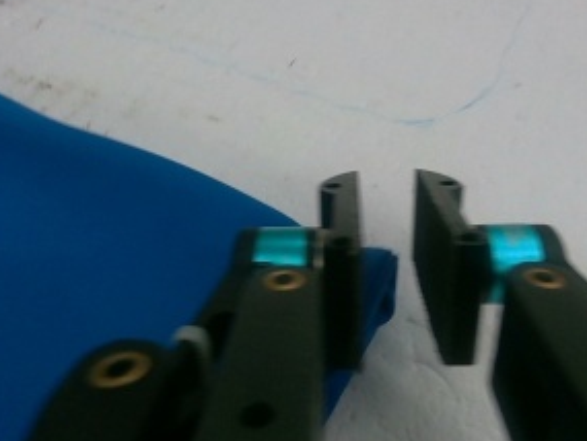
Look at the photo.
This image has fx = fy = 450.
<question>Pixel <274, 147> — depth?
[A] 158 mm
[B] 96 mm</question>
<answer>[A]</answer>
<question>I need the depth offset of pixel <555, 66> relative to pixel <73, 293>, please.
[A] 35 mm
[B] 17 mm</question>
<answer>[A]</answer>
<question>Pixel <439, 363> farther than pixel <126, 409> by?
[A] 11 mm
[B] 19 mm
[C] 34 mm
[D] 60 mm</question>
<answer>[D]</answer>
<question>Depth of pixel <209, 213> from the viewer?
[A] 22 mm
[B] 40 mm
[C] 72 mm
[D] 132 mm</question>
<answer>[D]</answer>
